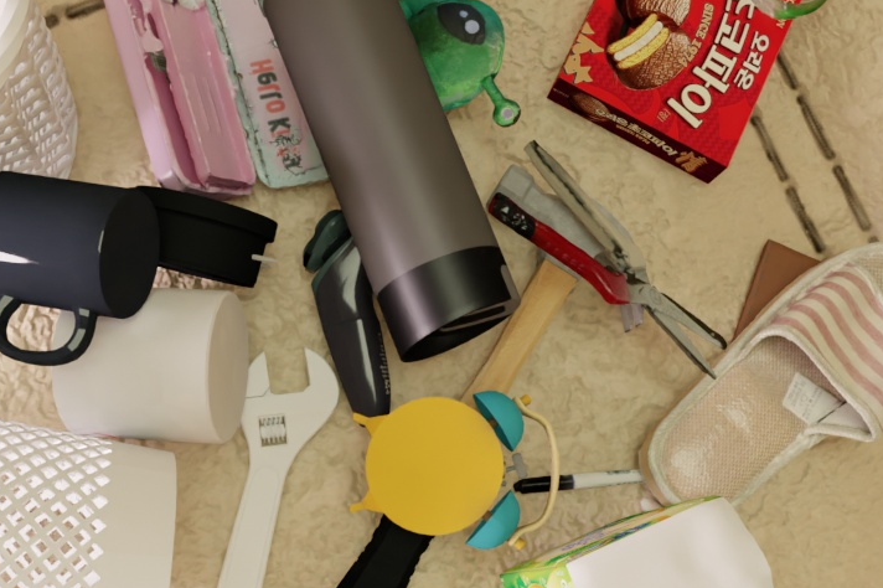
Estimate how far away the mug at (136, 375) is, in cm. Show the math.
Edge pixels: (49, 371), (247, 371)
Real size: about 12.1 cm
Size in the image = 247 - 49 = 198 px
Focal length: about 1140 px
Distance from the camera = focal length * real size / size in the image = 1140 * 12.1 / 198 = 69.7 cm
